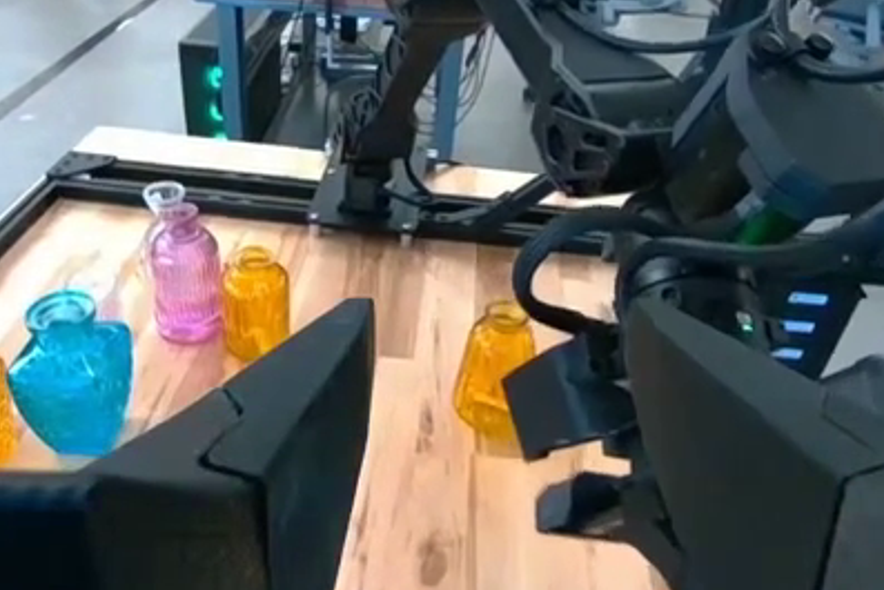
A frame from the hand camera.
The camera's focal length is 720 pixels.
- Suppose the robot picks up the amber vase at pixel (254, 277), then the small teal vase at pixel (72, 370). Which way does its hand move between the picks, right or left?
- Left
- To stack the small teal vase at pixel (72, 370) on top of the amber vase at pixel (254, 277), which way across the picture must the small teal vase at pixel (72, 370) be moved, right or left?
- Right
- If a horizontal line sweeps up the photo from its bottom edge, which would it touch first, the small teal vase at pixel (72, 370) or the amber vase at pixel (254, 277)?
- The small teal vase
